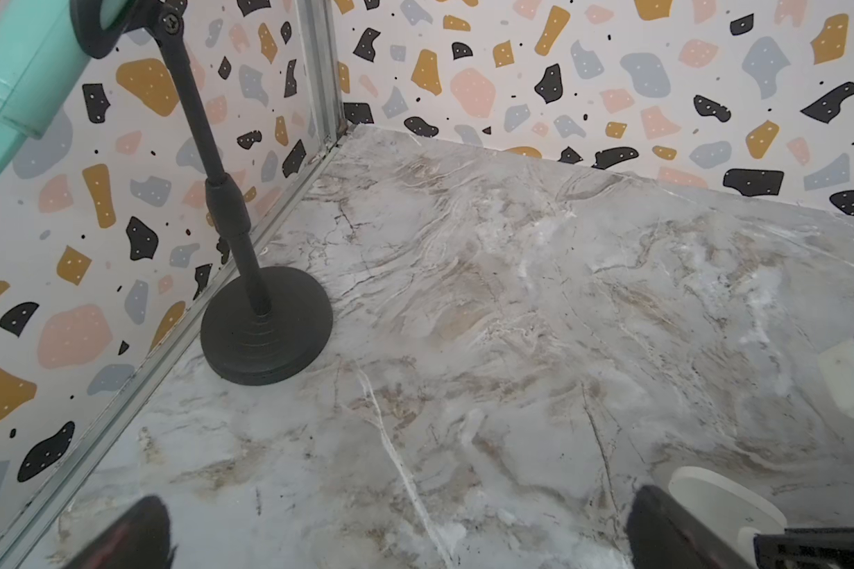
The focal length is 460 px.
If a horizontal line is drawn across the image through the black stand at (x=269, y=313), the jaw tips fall below it.
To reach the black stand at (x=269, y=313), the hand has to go left.
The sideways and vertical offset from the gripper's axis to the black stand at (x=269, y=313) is 4 in to the left and 5 in down.
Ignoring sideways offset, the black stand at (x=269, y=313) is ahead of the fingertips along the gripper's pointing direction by 11 in.
